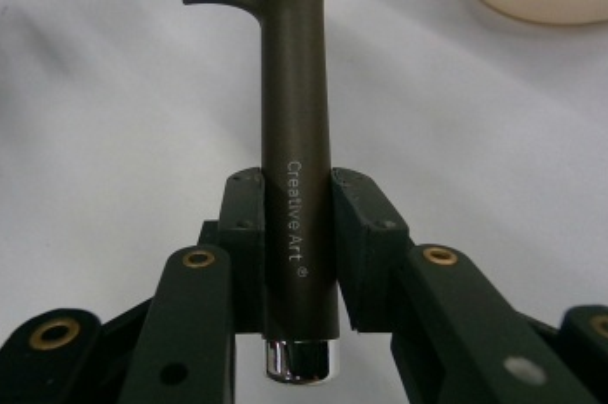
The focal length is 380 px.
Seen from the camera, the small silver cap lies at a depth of 3 inches.
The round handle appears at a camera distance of 3 inches.
